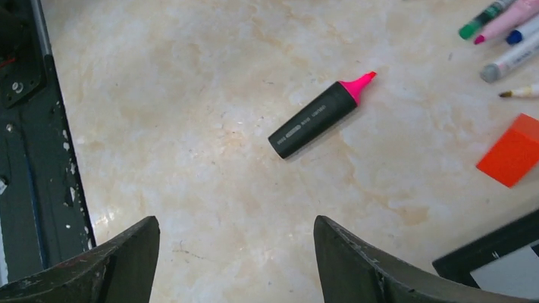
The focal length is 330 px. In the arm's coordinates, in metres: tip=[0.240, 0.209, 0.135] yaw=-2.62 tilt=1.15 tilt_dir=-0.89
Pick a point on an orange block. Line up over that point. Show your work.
Orange block: pixel (518, 149)
Spot straight below the gripper: (292, 242)
Offset right in the image ≈ 0.152 m
Offset up in the image ≈ 0.052 m
Image right, in the arm's axes = (cos(yaw), sin(yaw)) = (cos(-2.62), sin(-2.62)) = (-0.867, -0.498)
Image up, in the arm's axes = (-sin(yaw), cos(yaw)) = (0.498, -0.867)
Move = offset right × image right + offset up × image up = 0.152 × (-0.867, -0.498) + 0.052 × (0.498, -0.867) = (-0.106, -0.121) m
Goal = tip + move = (0.240, 0.209) + (-0.106, -0.121) = (0.134, 0.088) m
Distance to move = √((-0.106)² + (-0.121)²) = 0.161 m
Lined up to begin with (within 0.02 m)? 0.161 ≥ 0.02, so no
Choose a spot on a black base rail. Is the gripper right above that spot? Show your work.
Black base rail: pixel (38, 170)
Spot straight below the gripper: (292, 242)
Offset right in the image ≈ -0.301 m
Offset up in the image ≈ 0.090 m
Image right, in the arm's axes = (cos(yaw), sin(yaw)) = (cos(-2.62), sin(-2.62)) = (-0.867, -0.498)
Image up, in the arm's axes = (-sin(yaw), cos(yaw)) = (0.498, -0.867)
Move = offset right × image right + offset up × image up = -0.301 × (-0.867, -0.498) + 0.090 × (0.498, -0.867) = (0.306, 0.072) m
Goal = tip + move = (0.240, 0.209) + (0.306, 0.072) = (0.546, 0.281) m
Distance to move = √(0.306² + 0.072²) = 0.314 m
Lined up (within 0.02 m)? 0.314 ≥ 0.02, so no
